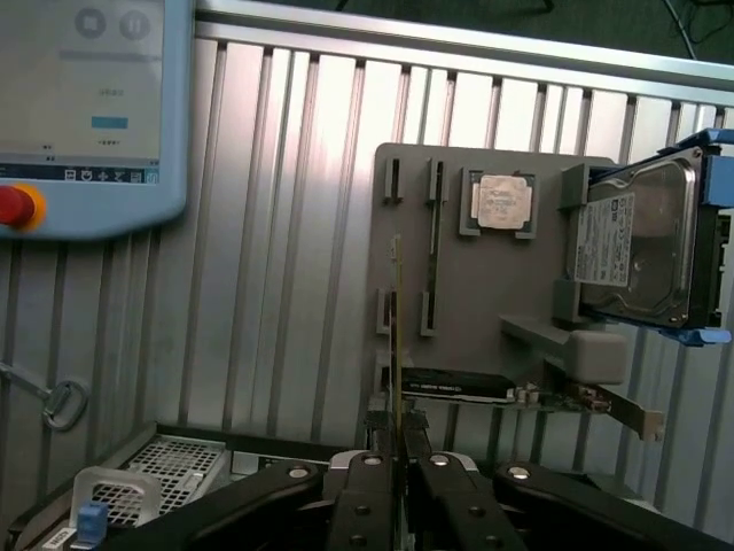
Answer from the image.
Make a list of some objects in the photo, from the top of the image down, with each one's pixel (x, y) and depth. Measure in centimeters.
- tablet control panel: [94, 93], 35.5 cm
- hard disk drive: [646, 249], 27.2 cm
- silver metal key: [56, 417], 39.4 cm

